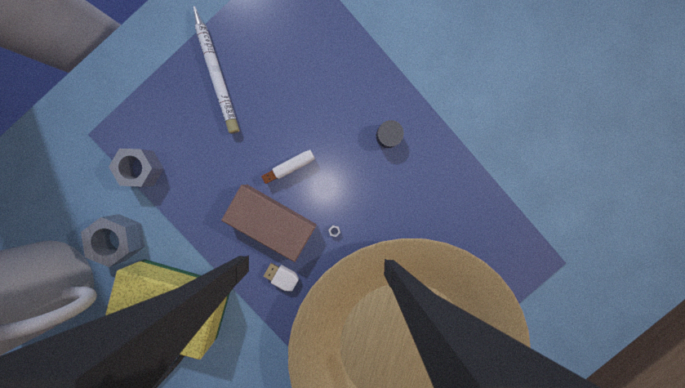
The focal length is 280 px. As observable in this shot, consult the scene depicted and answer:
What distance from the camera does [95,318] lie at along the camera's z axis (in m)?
0.27

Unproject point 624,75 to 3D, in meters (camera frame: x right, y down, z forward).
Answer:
(0.259, -0.109, 0.262)

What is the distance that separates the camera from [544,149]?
0.872 feet

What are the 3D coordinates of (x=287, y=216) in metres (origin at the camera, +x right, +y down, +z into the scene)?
(-0.048, 0.019, 0.246)

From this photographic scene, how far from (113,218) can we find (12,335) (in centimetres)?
9.9

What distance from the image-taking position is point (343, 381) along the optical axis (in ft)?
0.88

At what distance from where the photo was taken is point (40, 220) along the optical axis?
0.869 feet

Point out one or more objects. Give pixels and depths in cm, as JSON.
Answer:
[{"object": "block", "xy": [269, 222], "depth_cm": 24.6}, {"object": "plate", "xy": [371, 324], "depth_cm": 26.8}, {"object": "plug", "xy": [282, 277], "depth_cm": 26.0}, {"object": "nut", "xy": [337, 228], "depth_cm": 26.1}, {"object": "pen", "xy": [215, 74], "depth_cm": 24.8}, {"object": "cap", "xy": [389, 134], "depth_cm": 24.7}]

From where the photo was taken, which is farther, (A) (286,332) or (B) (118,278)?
(A) (286,332)

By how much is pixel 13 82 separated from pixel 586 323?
1518 mm

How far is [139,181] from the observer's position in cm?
24.5

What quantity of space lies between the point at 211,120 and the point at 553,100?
314 mm

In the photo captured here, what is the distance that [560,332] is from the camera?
0.28 meters

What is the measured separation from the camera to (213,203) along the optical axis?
0.866 ft

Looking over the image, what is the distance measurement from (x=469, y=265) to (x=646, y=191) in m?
0.19

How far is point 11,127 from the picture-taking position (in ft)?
0.85
